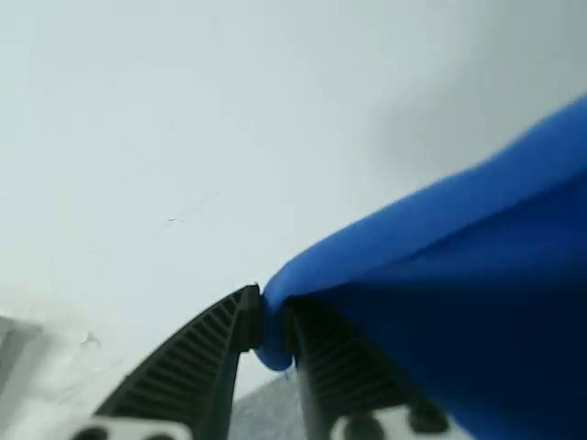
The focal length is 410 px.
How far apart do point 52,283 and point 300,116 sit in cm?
21.4

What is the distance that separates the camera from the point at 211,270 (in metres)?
0.32

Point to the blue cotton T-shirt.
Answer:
(459, 293)

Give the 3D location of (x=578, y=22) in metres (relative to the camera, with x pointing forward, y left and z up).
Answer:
(0.245, -0.170, 0.118)

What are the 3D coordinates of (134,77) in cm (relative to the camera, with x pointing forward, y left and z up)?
(21.4, 8.1, 7.4)

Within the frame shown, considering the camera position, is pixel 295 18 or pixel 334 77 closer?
pixel 295 18

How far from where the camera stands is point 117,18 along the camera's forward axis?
193 millimetres

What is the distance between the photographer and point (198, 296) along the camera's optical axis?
336 millimetres

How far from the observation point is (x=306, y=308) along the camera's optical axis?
0.12 m

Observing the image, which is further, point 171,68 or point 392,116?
point 392,116

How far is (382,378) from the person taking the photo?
0.09 m

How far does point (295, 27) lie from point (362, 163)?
0.336 feet

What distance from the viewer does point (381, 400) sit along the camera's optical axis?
8.3 centimetres

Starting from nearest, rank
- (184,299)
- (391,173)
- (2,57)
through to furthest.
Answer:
(2,57), (391,173), (184,299)

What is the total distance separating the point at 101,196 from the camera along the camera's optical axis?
25.8 cm

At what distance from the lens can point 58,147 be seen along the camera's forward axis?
0.757 ft

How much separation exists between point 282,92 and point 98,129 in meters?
0.10

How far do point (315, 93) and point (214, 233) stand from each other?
0.12 meters
